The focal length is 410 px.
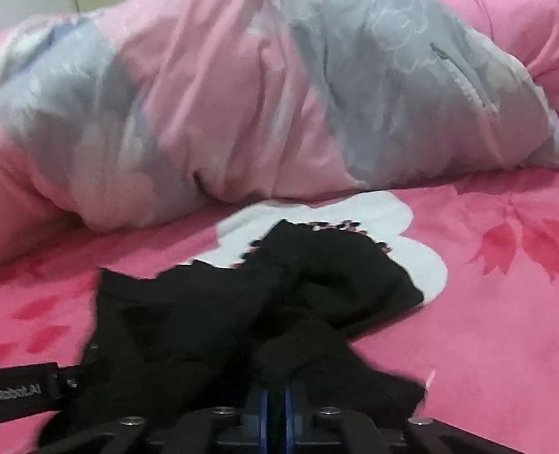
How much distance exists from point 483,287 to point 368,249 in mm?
90

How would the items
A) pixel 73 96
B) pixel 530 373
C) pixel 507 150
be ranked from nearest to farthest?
pixel 530 373
pixel 73 96
pixel 507 150

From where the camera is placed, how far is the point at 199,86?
0.382 m

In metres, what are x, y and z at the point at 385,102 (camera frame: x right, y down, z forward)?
(0.106, -0.129, 0.408)

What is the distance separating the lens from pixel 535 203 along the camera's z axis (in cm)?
37.6

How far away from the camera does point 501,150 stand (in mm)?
412

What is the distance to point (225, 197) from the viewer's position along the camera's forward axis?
462 mm

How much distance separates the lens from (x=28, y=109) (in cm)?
34.6

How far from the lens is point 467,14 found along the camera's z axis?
17.48 inches

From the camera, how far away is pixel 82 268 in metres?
0.428

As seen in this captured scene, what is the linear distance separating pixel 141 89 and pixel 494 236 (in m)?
0.351

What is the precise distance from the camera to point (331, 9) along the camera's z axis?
0.409m

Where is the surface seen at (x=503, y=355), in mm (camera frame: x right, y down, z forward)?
(130, 70, 210)

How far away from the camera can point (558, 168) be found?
1.459ft

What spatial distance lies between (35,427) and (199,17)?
15.29 inches

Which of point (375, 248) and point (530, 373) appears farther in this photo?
point (375, 248)

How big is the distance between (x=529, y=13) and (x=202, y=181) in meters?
0.461

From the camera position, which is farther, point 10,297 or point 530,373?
point 10,297

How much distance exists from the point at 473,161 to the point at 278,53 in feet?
0.774

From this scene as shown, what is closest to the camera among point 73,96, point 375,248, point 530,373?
point 530,373

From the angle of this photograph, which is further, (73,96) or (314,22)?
(314,22)

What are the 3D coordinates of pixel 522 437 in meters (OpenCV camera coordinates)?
(0.115, 0.094, 0.155)

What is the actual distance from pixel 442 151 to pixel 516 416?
309 mm
